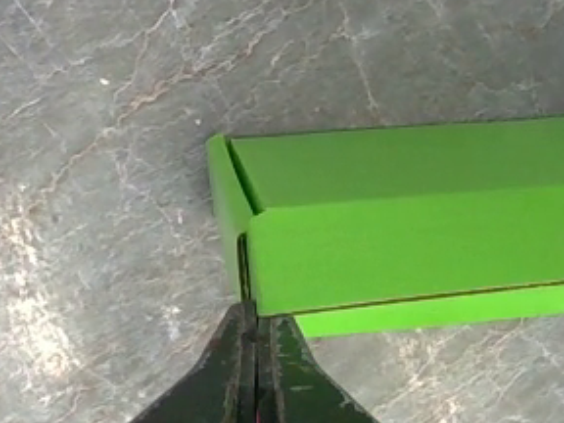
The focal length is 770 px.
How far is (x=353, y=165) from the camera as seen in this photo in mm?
182

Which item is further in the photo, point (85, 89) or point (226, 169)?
point (85, 89)

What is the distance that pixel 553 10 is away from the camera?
0.24 metres

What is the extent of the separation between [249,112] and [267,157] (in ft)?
0.11

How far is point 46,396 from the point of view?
228mm

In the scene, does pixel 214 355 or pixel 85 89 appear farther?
pixel 85 89

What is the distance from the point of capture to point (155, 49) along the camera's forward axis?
22.3 centimetres

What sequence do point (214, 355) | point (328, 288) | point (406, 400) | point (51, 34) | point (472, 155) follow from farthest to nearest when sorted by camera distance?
point (406, 400), point (51, 34), point (472, 155), point (328, 288), point (214, 355)

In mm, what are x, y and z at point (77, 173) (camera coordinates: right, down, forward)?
(-60, -11, 223)

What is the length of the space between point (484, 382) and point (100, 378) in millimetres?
121

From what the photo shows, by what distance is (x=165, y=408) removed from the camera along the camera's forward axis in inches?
3.73

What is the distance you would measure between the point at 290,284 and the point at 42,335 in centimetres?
11.8

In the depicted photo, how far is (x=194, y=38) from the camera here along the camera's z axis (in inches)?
8.81

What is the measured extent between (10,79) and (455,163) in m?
0.13

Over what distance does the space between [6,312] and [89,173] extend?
0.05 m

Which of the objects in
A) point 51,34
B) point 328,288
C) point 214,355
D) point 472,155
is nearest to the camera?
point 214,355

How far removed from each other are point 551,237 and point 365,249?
1.39 inches

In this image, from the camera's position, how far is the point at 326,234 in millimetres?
144

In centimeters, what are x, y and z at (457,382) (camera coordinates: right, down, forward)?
(5.6, 5.5, 24.6)

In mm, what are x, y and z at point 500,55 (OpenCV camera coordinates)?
(67, -48, 237)

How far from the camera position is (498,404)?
0.816 feet

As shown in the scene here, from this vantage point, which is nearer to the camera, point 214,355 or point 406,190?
point 214,355

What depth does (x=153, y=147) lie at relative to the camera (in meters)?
0.23
